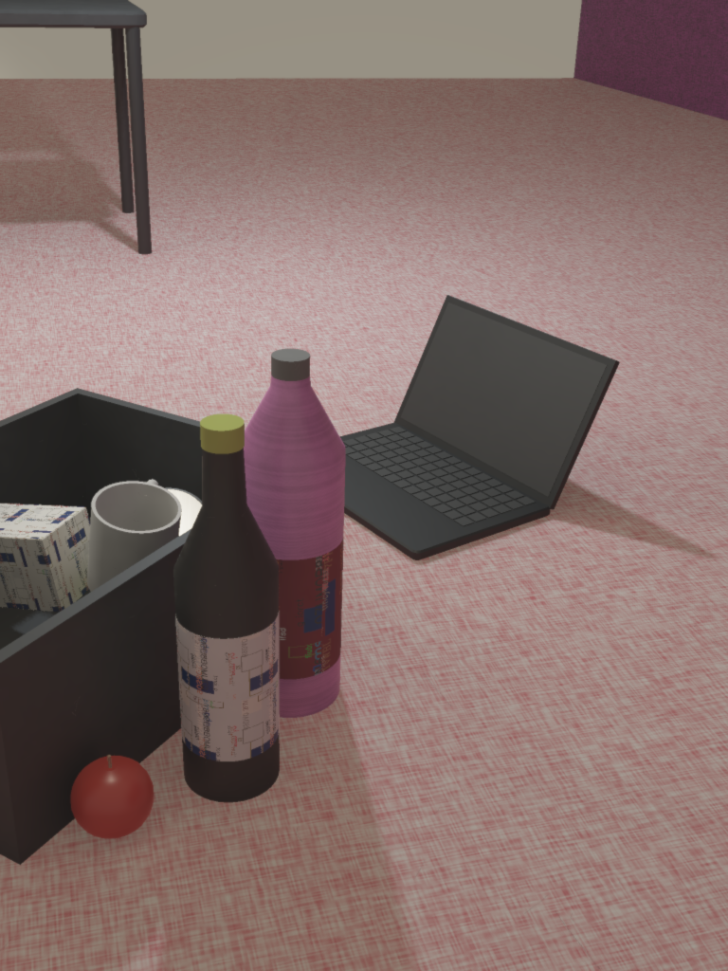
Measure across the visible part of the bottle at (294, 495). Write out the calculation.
Physical size ≈ 31.6 cm
Endpoints: (294, 349), (294, 717)
Apparent size = 717 - 349 = 368 px
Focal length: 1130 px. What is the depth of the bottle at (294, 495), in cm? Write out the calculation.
Distance from the camera = focal length × physical size / apparent size = 1130 × 31.6 / 368 = 97.0 cm
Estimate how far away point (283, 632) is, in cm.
92.8
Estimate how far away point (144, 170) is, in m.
2.245
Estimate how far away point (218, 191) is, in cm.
289.7
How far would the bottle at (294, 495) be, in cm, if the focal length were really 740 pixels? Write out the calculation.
Distance from the camera = focal length × physical size / apparent size = 740 × 31.6 / 368 = 63.5 cm
